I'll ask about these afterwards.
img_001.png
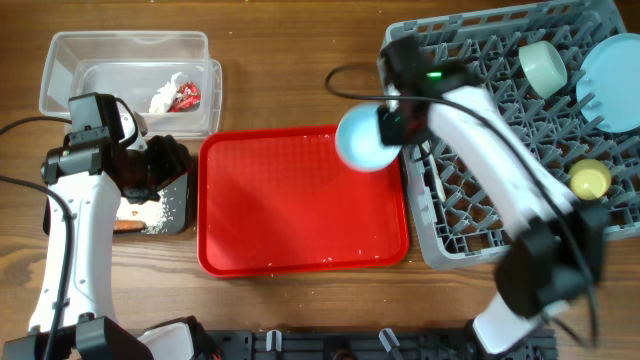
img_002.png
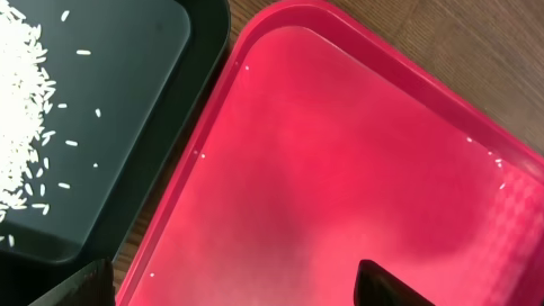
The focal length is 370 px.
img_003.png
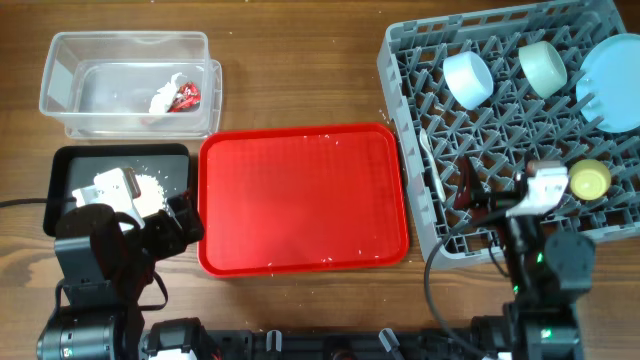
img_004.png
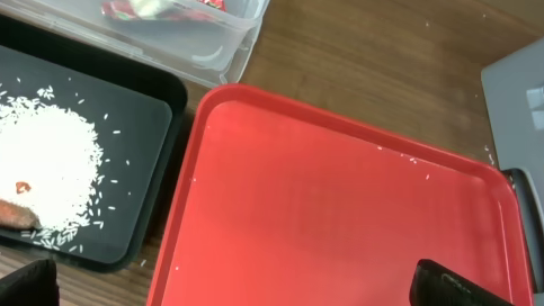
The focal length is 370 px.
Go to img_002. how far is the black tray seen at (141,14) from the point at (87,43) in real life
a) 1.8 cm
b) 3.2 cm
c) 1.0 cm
b
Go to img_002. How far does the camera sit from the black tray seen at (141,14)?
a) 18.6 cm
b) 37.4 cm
a
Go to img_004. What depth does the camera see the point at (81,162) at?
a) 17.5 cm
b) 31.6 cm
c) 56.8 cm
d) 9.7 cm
b
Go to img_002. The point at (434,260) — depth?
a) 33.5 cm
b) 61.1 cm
a
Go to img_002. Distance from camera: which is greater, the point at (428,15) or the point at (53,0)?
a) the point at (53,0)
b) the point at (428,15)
b
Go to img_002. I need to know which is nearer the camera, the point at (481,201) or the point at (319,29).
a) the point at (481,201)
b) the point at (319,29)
b
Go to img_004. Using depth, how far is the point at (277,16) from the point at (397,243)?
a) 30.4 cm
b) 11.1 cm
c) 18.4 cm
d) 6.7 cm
a
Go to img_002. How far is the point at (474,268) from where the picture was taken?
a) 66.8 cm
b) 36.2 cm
b
